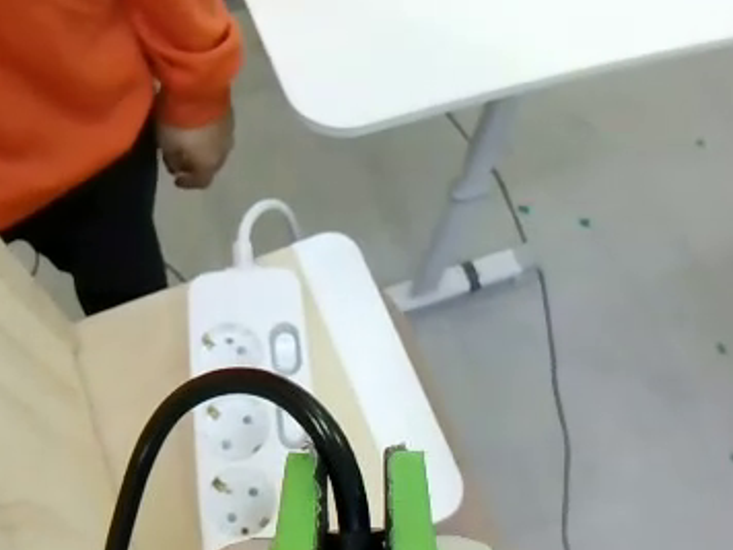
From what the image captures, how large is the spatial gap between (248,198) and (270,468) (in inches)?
47.55

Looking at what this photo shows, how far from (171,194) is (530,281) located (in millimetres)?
776

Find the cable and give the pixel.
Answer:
(149, 439)

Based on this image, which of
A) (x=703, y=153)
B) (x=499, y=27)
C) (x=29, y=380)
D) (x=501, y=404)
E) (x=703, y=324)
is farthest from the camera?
(x=703, y=153)

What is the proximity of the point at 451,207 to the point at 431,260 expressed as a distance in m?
0.21

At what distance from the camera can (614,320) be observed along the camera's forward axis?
4.985ft

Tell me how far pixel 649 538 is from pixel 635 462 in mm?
157

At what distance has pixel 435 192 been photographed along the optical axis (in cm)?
160.5

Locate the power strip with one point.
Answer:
(246, 404)

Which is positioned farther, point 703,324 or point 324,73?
point 703,324

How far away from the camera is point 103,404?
1.443ft

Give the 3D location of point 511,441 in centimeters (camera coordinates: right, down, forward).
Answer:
(28.2, 32.0, 140.0)

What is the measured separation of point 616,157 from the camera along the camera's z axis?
1685 millimetres

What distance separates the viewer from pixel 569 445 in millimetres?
1405

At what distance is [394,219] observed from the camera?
1.57 meters

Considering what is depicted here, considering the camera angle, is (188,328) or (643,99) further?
(643,99)

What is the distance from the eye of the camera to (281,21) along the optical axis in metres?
0.64

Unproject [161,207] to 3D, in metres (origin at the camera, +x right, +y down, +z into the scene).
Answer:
(-0.431, -0.145, 1.530)

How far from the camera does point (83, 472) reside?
0.35 meters
